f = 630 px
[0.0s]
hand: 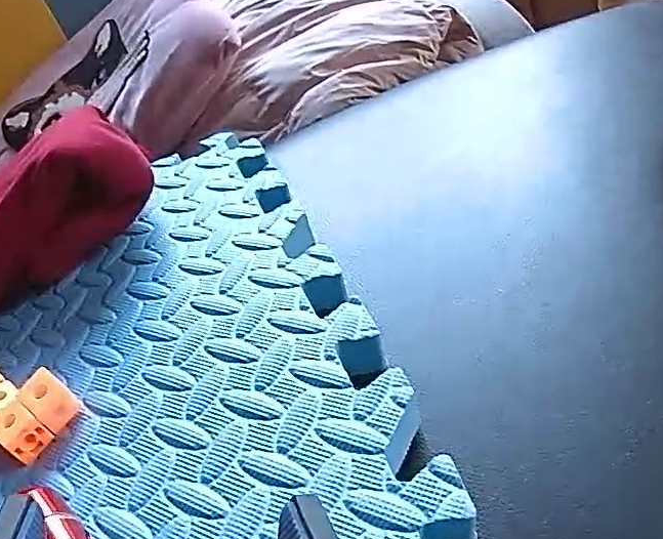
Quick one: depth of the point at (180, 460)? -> 9.3 in
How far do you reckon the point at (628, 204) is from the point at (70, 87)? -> 24.7 in
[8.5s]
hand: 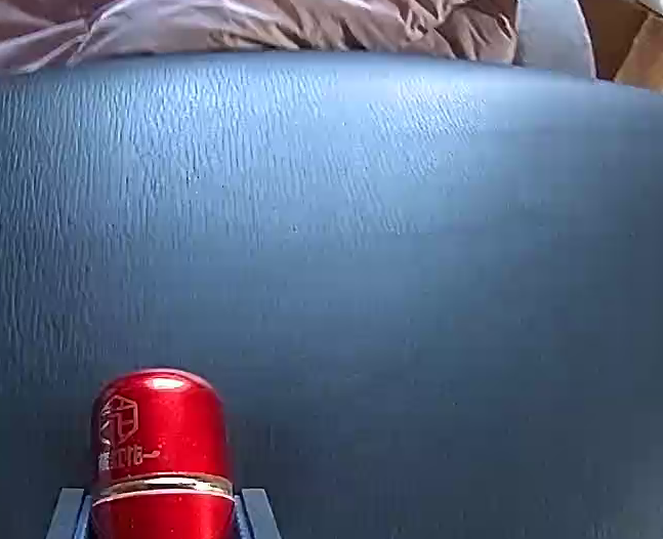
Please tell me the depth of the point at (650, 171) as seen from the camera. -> 8.2 in
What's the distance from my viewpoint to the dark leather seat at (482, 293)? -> 6.0 in
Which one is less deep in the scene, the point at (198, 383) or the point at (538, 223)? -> the point at (198, 383)
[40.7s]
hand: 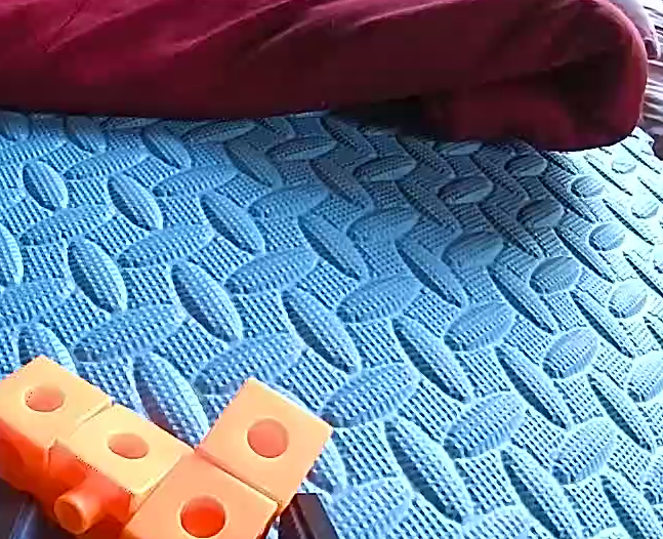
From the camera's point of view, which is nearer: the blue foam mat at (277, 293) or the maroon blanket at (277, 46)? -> the blue foam mat
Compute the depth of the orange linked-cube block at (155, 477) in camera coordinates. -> 4.0 in
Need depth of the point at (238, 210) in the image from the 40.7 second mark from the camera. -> 7.8 in
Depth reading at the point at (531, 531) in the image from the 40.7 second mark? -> 5.4 in
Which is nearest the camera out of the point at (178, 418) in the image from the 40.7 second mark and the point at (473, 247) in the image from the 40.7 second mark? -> the point at (178, 418) in the image from the 40.7 second mark
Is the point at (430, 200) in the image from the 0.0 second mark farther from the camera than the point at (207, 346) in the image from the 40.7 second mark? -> yes
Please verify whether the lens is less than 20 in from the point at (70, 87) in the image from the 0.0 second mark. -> no
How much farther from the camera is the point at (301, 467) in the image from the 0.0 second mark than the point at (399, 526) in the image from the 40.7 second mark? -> 3.6 in
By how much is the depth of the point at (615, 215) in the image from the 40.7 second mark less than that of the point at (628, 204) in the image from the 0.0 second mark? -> 1.7 in
